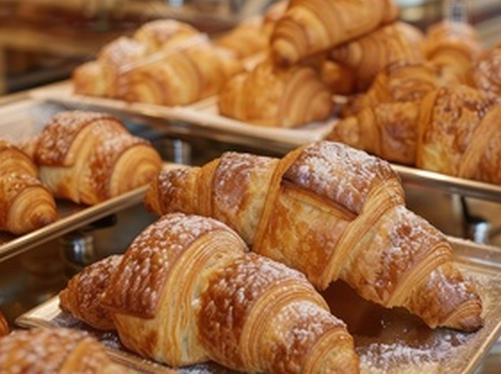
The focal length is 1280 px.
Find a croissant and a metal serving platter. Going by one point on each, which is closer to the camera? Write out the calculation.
Croissant: at (330, 227), depth ≈ 64.0 cm
Metal serving platter: at (300, 136), depth ≈ 84.6 cm
Compare the depths: 64.0 < 84.6
Closer to the camera: croissant
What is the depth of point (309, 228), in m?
0.64
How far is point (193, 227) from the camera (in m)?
0.62
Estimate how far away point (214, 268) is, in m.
0.61
